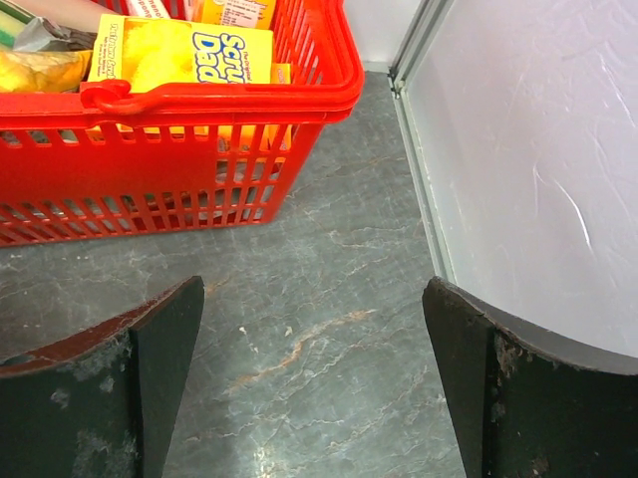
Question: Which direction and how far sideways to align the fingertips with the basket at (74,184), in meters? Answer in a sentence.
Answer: The left-right offset of the basket at (74,184) with respect to the end effector is 0.179 metres left.

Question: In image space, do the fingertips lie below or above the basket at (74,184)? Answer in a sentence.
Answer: The fingertips appear below the basket at (74,184) in the image.

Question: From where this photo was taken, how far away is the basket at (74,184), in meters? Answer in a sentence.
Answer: The basket at (74,184) appears at a camera distance of 0.291 metres.

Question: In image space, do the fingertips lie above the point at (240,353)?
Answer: Yes.

